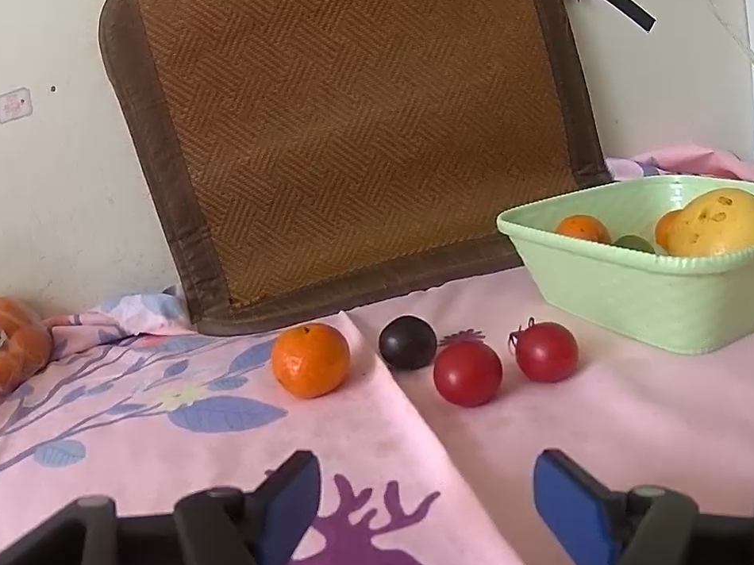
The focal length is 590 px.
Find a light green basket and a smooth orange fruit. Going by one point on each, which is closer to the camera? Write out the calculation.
Light green basket: pixel (678, 304), depth ≈ 25.3 cm
Smooth orange fruit: pixel (312, 354), depth ≈ 28.1 cm
Depths: 25.3 < 28.1
Closer: light green basket
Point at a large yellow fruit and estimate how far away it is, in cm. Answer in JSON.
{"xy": [722, 221], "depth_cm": 27.9}
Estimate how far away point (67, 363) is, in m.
0.420
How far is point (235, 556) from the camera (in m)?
0.077
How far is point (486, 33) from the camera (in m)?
0.467
